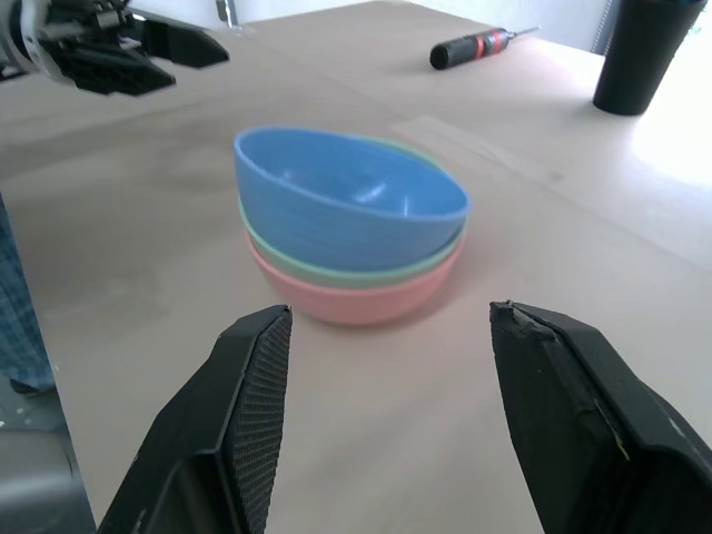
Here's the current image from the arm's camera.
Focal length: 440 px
Range to pixel (545,352) in centimetres? Roughly 7.3 cm
Distance of pixel (249,498) from the lens in centimetres? Roughly 6.5 cm
Which one is farther, camera-wise: pixel (126,338) or pixel (401,453)? Pixel (126,338)
What is the distance between the camera and pixel (186,402) in centimetres? Roughly 6.5 cm
What's the camera depth reading for pixel (88,474) in centimetres? Roughly 20.1 cm
Give the depth of pixel (278,206) relative to the camera. (Unit: centimetres) Roughly 21.4 cm
